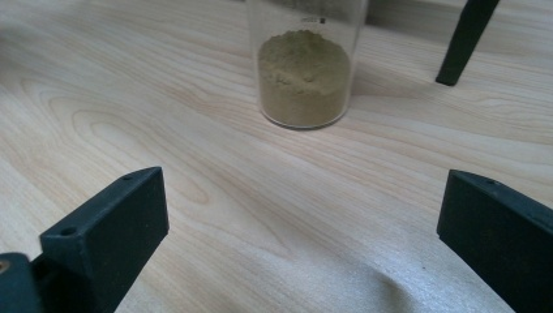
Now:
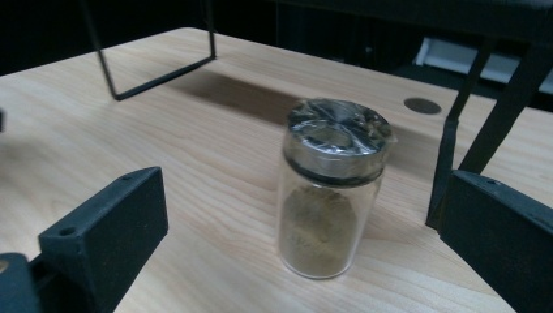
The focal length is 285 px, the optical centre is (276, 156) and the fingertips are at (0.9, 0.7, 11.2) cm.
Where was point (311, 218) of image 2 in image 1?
[292, 59]
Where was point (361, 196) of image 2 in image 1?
[351, 32]
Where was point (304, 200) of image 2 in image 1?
[282, 42]
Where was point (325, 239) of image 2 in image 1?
[309, 78]
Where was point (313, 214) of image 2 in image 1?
[295, 55]
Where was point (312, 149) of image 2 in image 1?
out of view
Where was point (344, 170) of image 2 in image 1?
out of view
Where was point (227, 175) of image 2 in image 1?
[210, 50]
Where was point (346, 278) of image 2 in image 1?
[336, 129]
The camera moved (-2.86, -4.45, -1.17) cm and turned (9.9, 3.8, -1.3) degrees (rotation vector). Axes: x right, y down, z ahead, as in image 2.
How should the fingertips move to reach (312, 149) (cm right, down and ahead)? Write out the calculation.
In image 1: out of view, so can't triangulate
Estimated depth ≈ 16.6 cm
Right of the camera = (x − centre x) × depth / focal length = (312 − 276) × 16.6 / 285 = 2.1 cm
Down from the camera = (y − centre y) × depth / focal length = (149 − 156) × 16.6 / 285 = -0.4 cm
Offset = (right, down, depth) − fingertips = (2.1, -0.4, 16.6) − (0.9, 0.7, 11.2) = (1.2, -1.1, 5.4) cm
If I closed now, would that point be between the fingertips? no
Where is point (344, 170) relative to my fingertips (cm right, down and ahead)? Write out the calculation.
In image 1: out of view, so can't triangulate
Estimated depth ≈ 17.0 cm
Right of the camera = (x − centre x) × depth / focal length = (344 − 276) × 17.0 / 285 = 4.1 cm
Down from the camera = (y − centre y) × depth / focal length = (170 − 156) × 17.0 / 285 = 0.8 cm
Offset = (right, down, depth) − fingertips = (4.1, 0.8, 17.0) − (0.9, 0.7, 11.2) = (3.2, 0.1, 5.8) cm
If I closed now, would that point be between the fingertips? no
